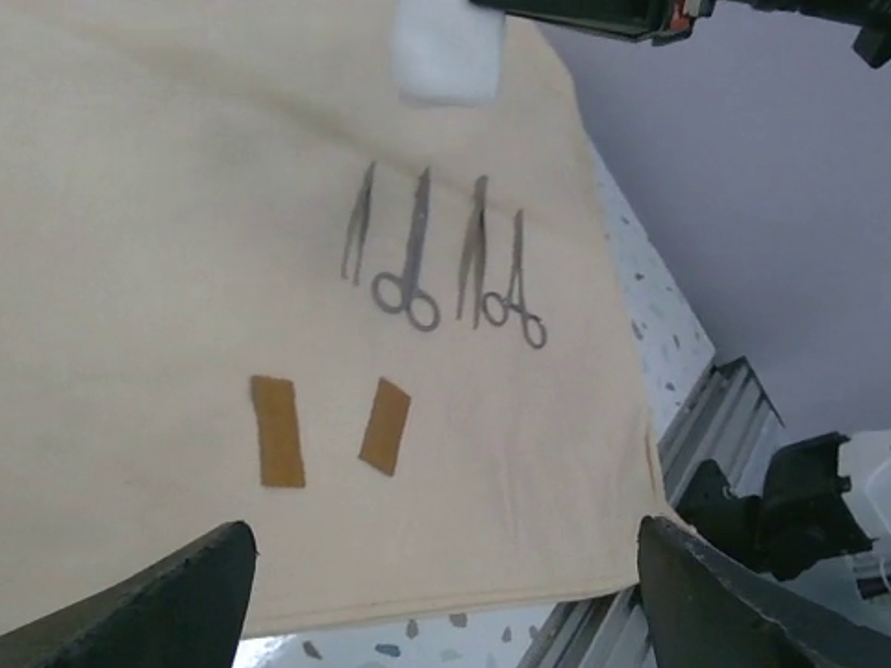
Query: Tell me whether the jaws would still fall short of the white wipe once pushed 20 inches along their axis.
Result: No.
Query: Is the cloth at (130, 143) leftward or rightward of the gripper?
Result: left
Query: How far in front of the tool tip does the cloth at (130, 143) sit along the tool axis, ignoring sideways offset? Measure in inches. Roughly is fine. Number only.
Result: 11
